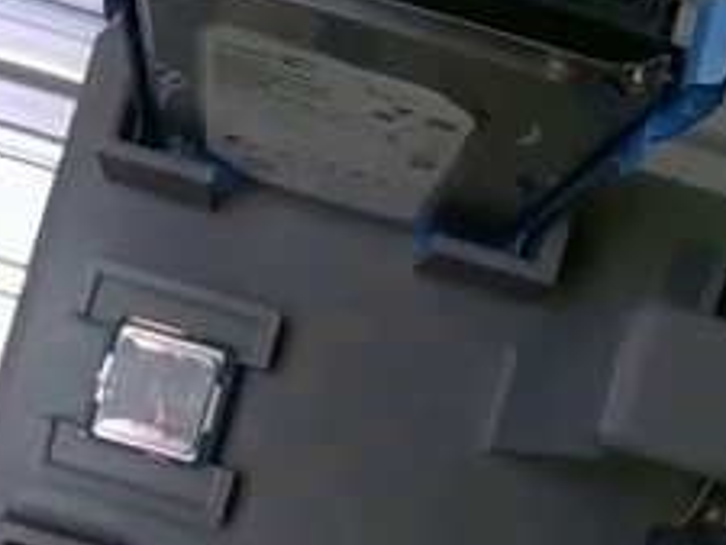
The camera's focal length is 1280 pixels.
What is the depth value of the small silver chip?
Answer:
358 mm
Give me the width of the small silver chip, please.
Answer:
34 mm
